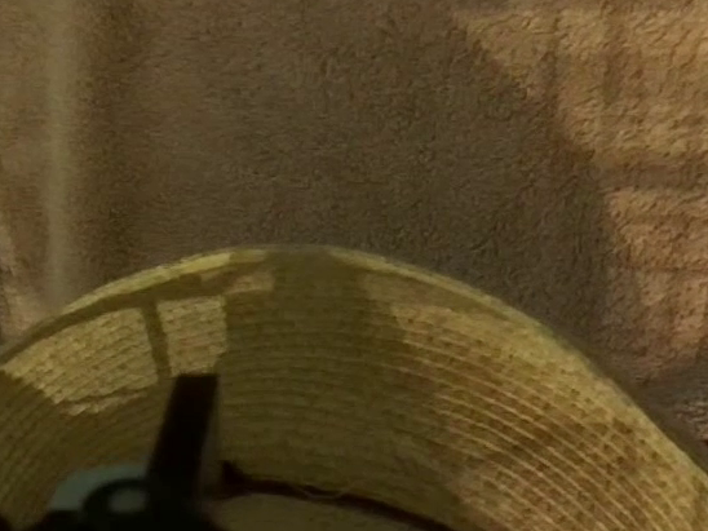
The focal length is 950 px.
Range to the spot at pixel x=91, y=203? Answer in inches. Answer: 17.2 in
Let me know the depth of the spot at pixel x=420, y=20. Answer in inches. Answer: 14.9 in
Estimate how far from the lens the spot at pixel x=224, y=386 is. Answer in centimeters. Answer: 29.0 cm
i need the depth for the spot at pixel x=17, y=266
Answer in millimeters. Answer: 463 mm
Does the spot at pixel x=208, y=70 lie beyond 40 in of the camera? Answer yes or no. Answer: No
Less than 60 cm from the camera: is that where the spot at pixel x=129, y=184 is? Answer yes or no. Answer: Yes
